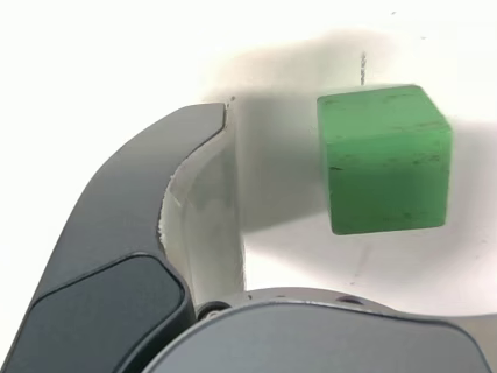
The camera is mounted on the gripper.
The green cube is roughly 0.04 m across.
